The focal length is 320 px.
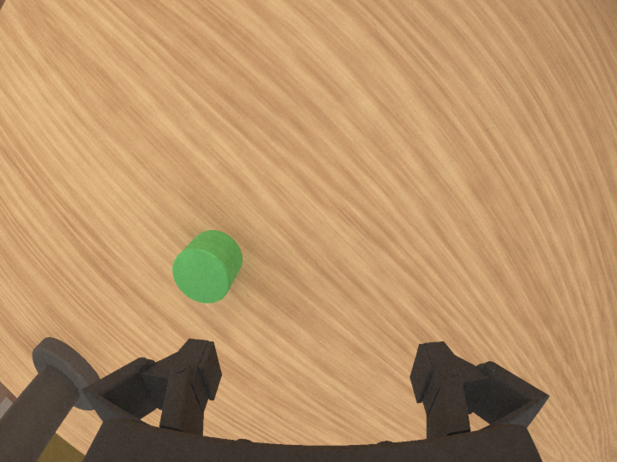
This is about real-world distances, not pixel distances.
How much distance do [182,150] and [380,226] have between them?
0.385 ft

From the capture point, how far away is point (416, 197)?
164mm

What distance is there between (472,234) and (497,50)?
0.352 feet

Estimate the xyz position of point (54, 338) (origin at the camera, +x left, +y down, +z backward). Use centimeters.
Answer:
(25.3, 10.7, -23.3)

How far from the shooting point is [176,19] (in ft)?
0.445

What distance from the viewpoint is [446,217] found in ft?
0.549

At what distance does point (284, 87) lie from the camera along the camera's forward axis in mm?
148

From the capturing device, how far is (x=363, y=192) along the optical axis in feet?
0.544

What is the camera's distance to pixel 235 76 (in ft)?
0.483

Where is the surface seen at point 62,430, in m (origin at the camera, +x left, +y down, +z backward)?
(0.387, 0.315, -0.323)

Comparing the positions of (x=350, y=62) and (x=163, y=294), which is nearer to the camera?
(x=350, y=62)

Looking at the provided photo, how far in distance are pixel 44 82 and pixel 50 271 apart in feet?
0.492

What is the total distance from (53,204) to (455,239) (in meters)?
0.273

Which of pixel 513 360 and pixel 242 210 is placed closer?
pixel 242 210

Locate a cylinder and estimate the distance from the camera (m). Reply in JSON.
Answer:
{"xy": [207, 266], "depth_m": 0.156}

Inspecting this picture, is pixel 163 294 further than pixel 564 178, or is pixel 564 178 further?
pixel 163 294

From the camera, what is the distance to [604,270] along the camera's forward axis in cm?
17.2

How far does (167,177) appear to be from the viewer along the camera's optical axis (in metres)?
0.169
